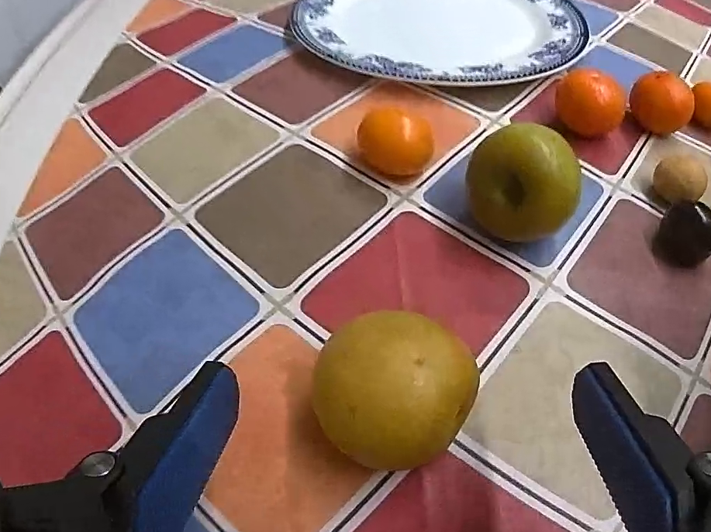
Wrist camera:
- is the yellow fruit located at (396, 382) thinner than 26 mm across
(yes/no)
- no
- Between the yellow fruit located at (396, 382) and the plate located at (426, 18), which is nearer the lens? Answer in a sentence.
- The nearer to the camera, of the plate located at (426, 18) and the yellow fruit located at (396, 382), is the yellow fruit.
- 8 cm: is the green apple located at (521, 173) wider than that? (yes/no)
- no
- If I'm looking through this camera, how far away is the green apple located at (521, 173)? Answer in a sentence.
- From the lens, the green apple located at (521, 173) is about 0.172 m away.
